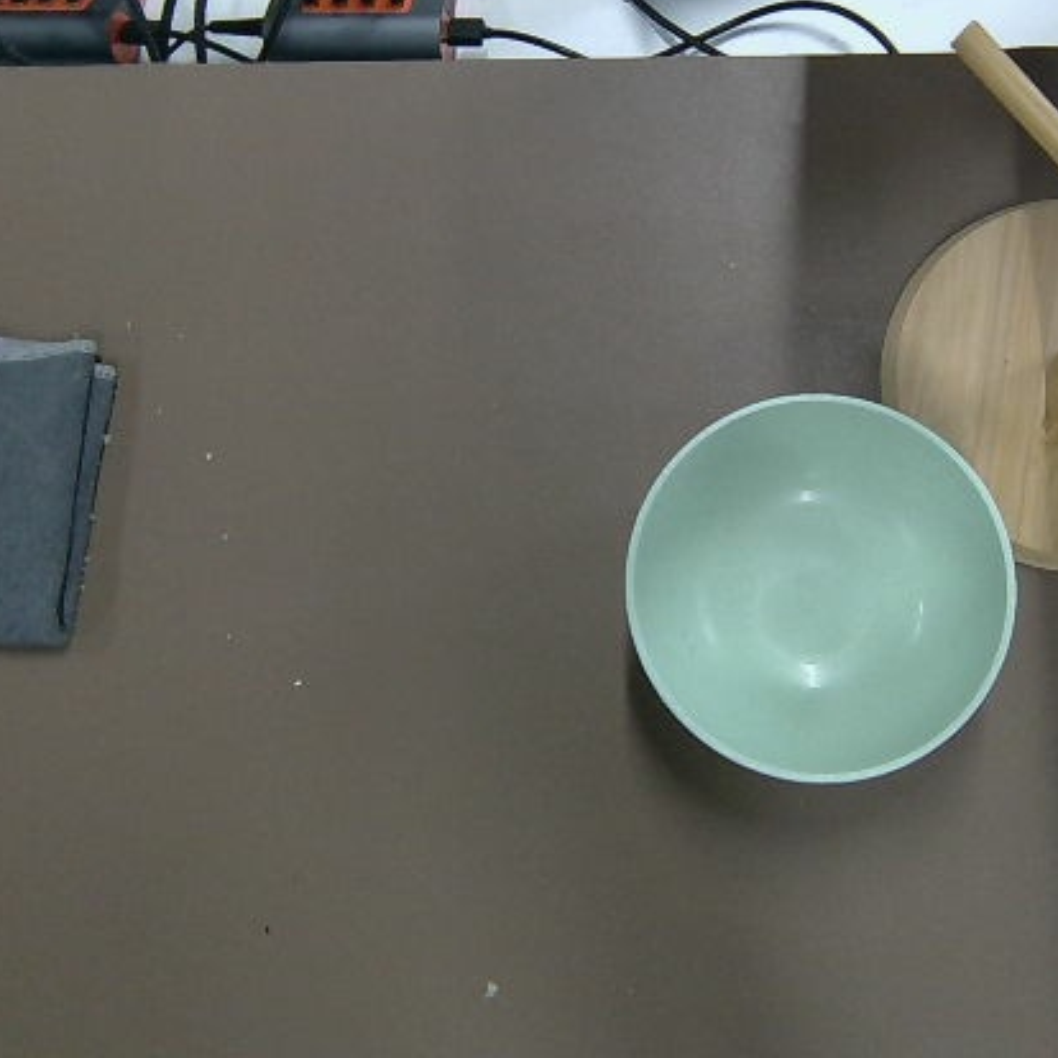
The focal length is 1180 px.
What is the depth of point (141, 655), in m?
0.48
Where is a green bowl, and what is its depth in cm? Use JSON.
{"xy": [821, 586], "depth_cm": 45.6}
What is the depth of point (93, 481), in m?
0.49
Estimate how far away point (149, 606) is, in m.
0.48
